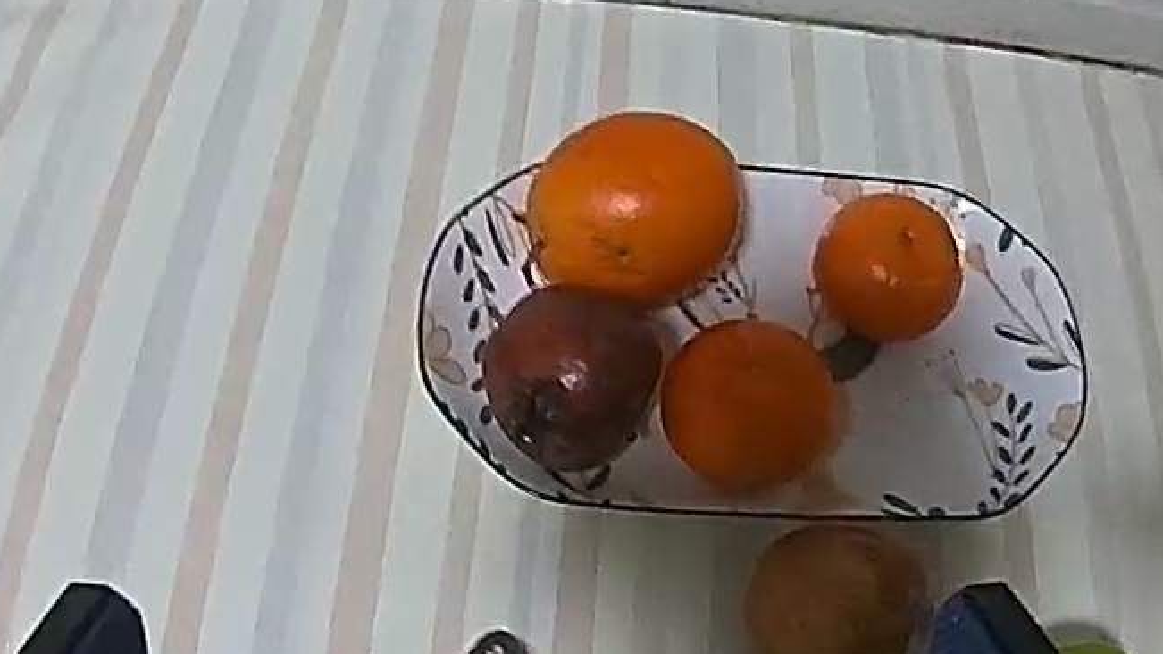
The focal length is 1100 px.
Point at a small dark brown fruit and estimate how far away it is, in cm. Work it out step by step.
Position in the image: (577, 360)
Edges: (543, 464), (589, 294)
Apparent size = √((589 - 543)² + (464 - 294)²) = 176 px
Physical size ≈ 6.1 cm
Depth = focal length · physical size / apparent size = 1100 · 6.1 / 176 = 38.1 cm
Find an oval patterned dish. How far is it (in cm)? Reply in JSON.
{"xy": [954, 426], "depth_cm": 42.4}
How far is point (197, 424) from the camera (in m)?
0.427
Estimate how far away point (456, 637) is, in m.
0.387
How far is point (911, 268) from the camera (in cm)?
41.1
